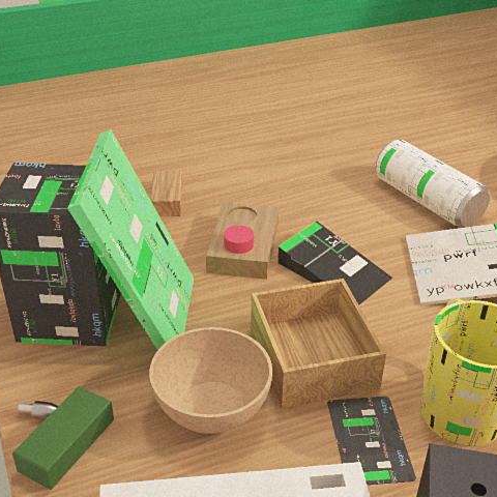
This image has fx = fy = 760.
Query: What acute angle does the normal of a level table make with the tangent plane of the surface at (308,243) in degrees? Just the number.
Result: 78
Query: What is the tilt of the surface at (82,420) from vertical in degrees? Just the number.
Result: 89
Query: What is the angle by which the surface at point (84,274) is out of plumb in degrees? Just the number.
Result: 0
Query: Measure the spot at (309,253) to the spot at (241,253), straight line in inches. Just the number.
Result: 2.8
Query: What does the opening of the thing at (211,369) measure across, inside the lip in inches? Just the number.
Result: 3.7
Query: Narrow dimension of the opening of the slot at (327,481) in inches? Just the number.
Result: 0.4
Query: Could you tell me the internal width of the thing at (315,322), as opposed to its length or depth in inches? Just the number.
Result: 3.2
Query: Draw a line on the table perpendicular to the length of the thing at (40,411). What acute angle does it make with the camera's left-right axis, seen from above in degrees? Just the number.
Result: 82
